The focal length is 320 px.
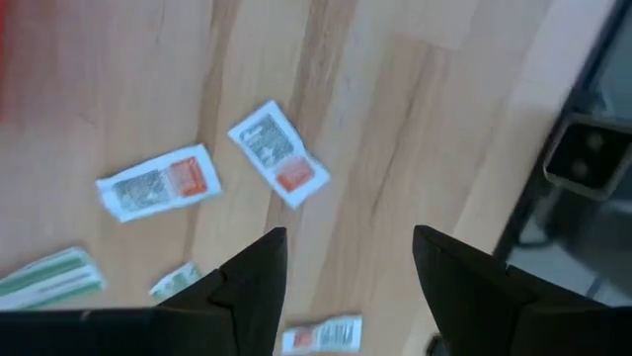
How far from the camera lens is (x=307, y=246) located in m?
0.216

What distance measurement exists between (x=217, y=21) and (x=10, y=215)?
154 mm

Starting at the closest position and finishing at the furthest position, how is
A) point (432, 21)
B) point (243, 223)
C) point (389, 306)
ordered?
1. point (432, 21)
2. point (243, 223)
3. point (389, 306)

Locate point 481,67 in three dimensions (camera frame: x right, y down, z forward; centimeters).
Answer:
(9.8, -6.8, 19.2)

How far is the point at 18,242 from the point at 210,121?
0.130 meters

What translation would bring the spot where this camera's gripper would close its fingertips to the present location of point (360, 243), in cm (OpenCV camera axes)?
(1.9, 2.4, 11.3)

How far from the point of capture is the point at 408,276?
243 mm

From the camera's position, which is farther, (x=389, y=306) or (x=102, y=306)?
(x=389, y=306)

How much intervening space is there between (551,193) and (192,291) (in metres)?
0.257

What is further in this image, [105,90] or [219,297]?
[105,90]

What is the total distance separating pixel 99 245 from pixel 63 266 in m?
0.024

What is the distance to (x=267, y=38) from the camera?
0.164 m

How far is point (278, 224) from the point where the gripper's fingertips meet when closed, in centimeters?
10.3

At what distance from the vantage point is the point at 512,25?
0.185 m

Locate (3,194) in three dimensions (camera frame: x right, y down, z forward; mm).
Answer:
(-167, 7, 168)

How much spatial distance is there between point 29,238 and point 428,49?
25.0 centimetres

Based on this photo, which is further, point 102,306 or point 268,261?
point 102,306

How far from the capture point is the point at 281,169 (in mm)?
191

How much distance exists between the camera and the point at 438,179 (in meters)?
0.215

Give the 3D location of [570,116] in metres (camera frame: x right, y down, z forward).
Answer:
(0.169, -0.044, 0.213)

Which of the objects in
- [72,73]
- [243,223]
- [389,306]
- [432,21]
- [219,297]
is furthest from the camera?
[389,306]

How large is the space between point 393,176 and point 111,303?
0.656 ft

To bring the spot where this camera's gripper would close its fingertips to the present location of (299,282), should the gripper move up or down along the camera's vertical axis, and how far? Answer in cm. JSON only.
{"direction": "down", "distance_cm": 5.2}

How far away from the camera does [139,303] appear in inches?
8.19

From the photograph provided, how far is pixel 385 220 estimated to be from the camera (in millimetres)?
219

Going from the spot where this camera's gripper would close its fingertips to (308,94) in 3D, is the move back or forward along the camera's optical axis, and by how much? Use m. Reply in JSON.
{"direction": "forward", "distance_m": 0.069}

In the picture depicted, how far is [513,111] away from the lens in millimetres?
207
